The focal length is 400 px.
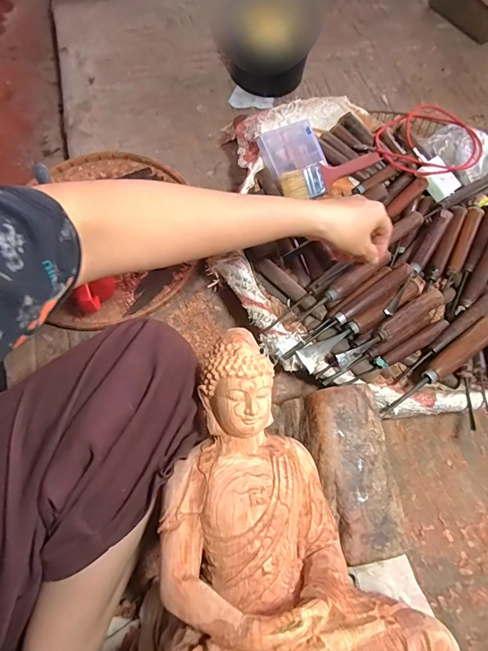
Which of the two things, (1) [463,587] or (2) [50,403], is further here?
(1) [463,587]

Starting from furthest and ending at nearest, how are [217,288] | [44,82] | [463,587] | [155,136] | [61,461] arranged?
1. [44,82]
2. [155,136]
3. [217,288]
4. [463,587]
5. [61,461]

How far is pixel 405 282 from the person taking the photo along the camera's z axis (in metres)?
0.499

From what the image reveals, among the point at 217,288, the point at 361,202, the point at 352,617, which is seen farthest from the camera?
the point at 217,288

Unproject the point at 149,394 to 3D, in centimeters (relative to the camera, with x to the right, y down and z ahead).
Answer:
(-8.1, 5.8, 34.8)

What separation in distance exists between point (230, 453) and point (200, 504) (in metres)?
0.046

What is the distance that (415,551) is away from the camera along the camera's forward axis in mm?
463

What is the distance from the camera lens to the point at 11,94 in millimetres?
817

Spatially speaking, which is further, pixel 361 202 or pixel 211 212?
pixel 361 202

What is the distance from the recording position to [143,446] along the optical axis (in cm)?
35.3

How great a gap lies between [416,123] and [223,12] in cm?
52.8

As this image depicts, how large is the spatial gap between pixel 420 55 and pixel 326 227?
2.444 ft

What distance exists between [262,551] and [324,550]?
5.9cm

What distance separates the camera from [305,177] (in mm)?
560

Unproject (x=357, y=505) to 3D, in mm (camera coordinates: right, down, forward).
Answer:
(111, 174, 395)

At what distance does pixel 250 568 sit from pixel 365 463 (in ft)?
0.505

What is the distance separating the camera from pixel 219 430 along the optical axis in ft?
1.175

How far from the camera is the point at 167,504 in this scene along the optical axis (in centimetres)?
33.6

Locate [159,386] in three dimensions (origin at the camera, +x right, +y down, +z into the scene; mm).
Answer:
(-73, 52, 353)

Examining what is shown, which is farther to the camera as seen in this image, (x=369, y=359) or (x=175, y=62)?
(x=175, y=62)

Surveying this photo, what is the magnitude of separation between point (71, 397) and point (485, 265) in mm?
526

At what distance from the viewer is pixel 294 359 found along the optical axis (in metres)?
0.483

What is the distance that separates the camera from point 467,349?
466mm
